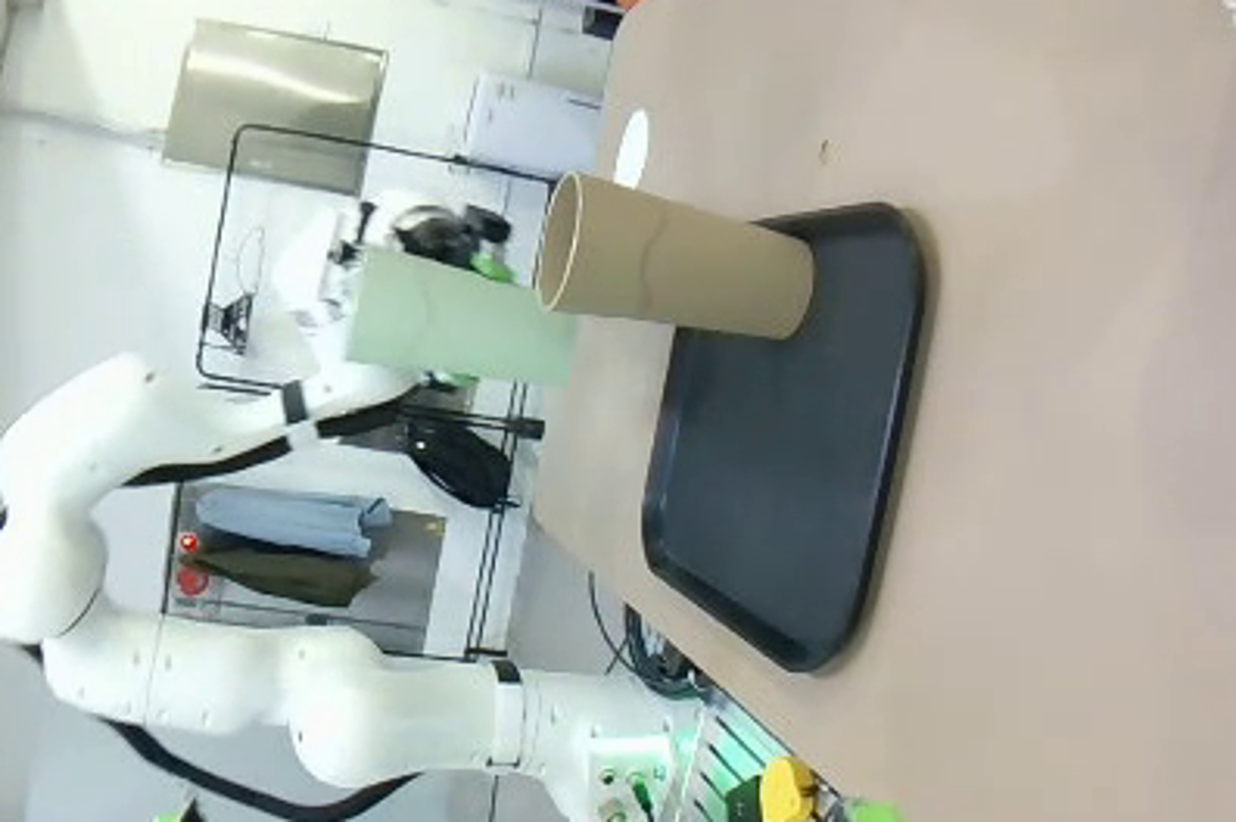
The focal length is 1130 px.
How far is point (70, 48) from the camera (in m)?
4.01
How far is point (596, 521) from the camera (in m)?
1.05
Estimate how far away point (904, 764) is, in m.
0.51
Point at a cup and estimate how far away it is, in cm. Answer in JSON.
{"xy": [630, 253], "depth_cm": 63.0}
